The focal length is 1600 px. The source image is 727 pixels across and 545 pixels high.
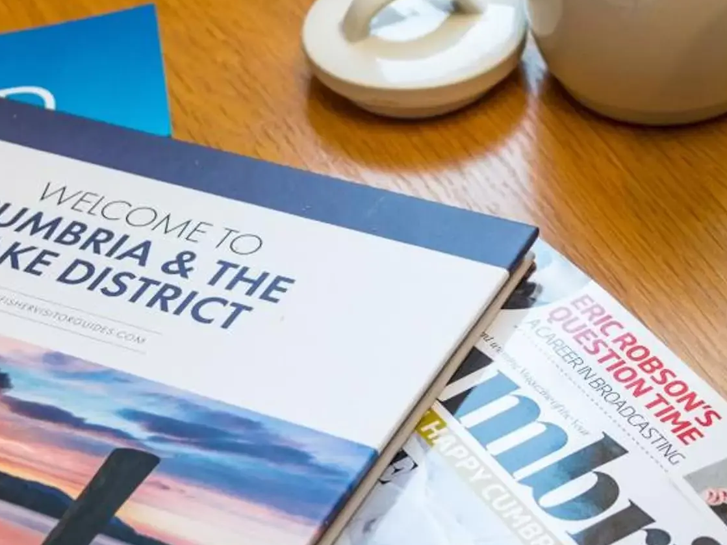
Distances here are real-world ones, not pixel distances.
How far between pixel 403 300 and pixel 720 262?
13 centimetres

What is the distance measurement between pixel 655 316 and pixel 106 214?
0.20m

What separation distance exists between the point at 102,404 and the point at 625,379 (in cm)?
17

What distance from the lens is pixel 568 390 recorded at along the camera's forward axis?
0.51 m

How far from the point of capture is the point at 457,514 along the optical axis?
476mm

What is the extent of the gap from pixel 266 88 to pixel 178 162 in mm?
87

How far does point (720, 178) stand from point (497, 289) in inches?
5.1

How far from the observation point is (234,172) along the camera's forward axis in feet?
1.90

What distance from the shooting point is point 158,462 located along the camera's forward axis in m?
0.47

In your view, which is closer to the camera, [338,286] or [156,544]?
[156,544]

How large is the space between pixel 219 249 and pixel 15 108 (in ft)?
0.40

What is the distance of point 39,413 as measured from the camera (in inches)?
19.3

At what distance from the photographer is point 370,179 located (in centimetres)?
62

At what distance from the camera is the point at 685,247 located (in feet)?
1.90

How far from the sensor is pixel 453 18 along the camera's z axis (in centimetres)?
66

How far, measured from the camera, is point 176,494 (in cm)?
46

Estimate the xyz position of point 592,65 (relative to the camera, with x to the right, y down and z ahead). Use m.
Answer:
(0.09, -0.08, 0.61)

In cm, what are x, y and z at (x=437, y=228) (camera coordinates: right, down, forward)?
(3, -1, 55)

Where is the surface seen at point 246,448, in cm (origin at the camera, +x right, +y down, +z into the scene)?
(-3, 5, 48)

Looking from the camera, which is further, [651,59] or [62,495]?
[651,59]

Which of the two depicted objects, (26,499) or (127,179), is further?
(127,179)
